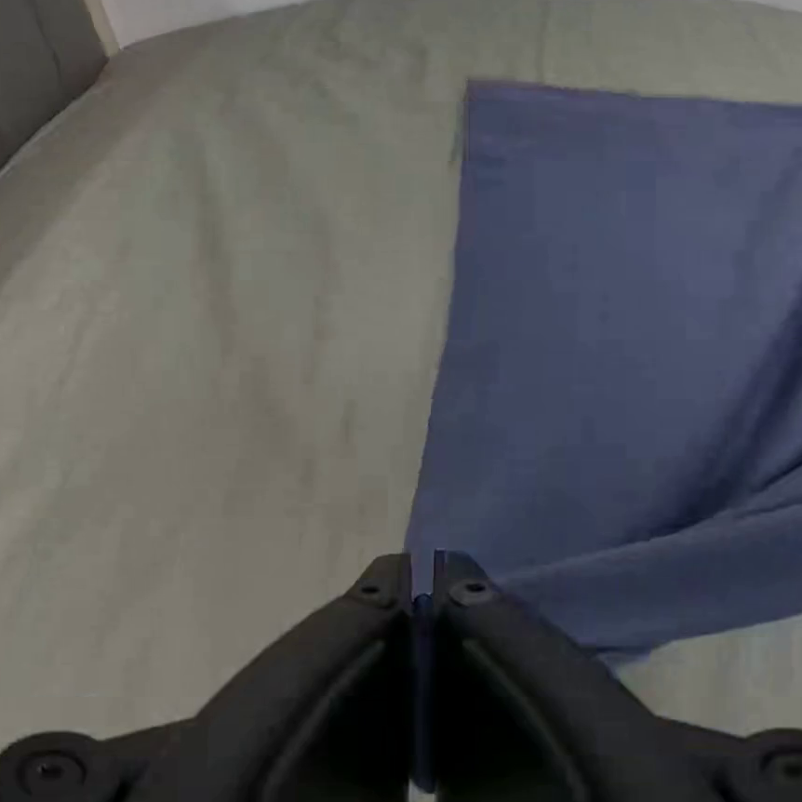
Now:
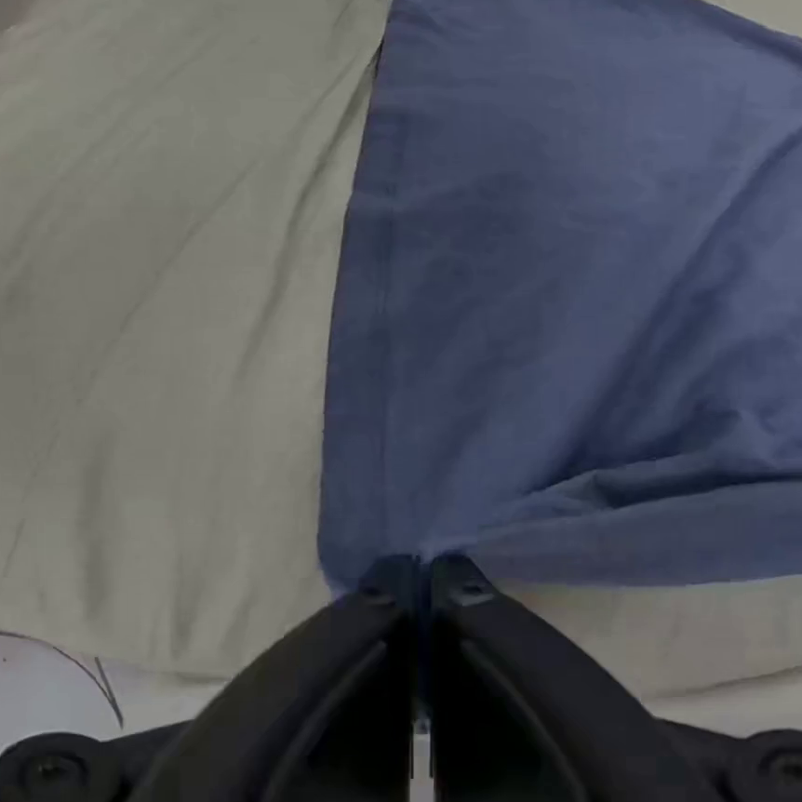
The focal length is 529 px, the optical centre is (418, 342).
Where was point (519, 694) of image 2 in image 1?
on the gripper
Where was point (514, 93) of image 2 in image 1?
hidden
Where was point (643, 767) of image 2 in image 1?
on the gripper
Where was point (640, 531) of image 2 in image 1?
moved
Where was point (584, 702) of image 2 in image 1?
on the gripper
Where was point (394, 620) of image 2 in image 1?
on the gripper
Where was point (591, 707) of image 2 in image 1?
on the gripper
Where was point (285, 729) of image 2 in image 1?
on the gripper
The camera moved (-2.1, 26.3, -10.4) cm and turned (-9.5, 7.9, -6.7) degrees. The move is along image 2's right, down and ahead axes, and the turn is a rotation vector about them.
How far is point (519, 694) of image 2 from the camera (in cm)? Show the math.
Same point in image 1: it moves with the camera, so can't triangulate
Estimated depth ≈ 6.3 cm
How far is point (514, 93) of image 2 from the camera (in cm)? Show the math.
Same point in image 1: hidden, so can't triangulate
Estimated depth ≈ 26.8 cm
